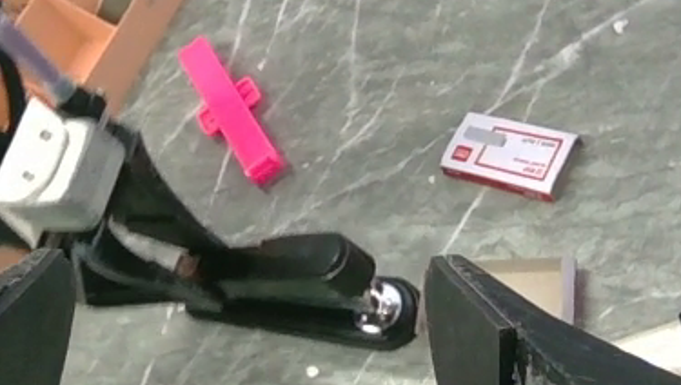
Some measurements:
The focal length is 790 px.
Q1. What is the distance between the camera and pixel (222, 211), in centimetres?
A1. 53.6

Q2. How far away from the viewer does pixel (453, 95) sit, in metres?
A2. 0.498

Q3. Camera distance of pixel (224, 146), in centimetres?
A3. 57.0

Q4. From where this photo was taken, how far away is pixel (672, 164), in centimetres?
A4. 40.9

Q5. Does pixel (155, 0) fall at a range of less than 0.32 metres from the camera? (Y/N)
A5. N

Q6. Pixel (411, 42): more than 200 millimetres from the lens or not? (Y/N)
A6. Y

